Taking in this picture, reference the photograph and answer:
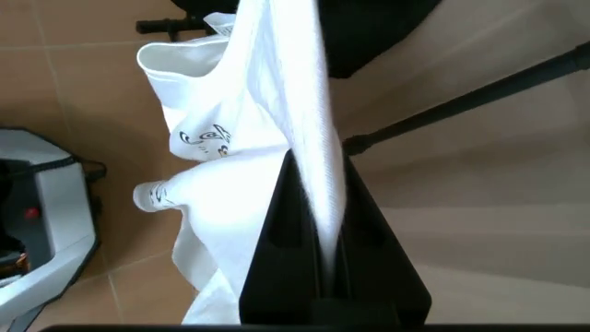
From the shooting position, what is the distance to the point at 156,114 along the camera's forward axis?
1183 mm

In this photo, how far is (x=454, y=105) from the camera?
37.9 centimetres

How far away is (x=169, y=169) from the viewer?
1.169 m
